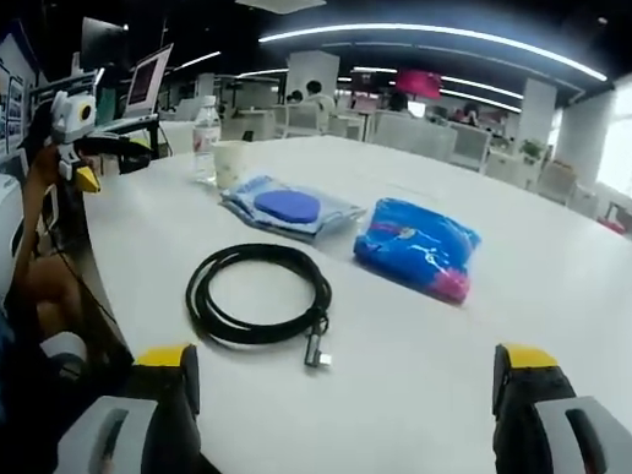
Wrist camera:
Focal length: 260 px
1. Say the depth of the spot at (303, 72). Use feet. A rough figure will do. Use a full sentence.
In this image, the depth of the spot at (303, 72) is roughly 14 ft.
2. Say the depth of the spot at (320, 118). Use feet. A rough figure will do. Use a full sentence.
In this image, the depth of the spot at (320, 118) is roughly 10 ft.
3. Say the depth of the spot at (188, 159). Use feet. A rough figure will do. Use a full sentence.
In this image, the depth of the spot at (188, 159) is roughly 2 ft.
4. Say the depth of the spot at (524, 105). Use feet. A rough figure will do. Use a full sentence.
In this image, the depth of the spot at (524, 105) is roughly 12 ft.
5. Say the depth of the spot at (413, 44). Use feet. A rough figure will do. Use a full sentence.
In this image, the depth of the spot at (413, 44) is roughly 11 ft.
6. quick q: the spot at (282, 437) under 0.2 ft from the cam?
Nope
